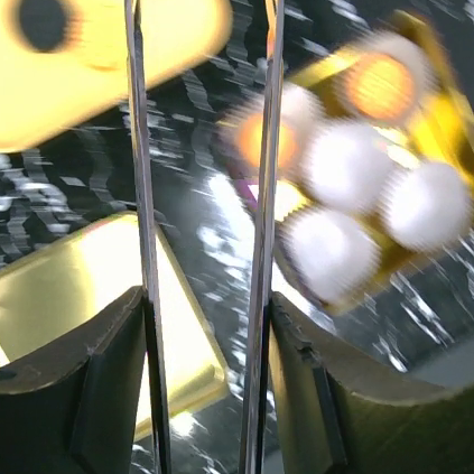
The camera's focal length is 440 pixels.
how far is the hand from the yellow tray near 14,95 at the finger tips
[A] 122 cm [B] 28 cm [C] 258 cm [D] 58 cm
Answer: [B]
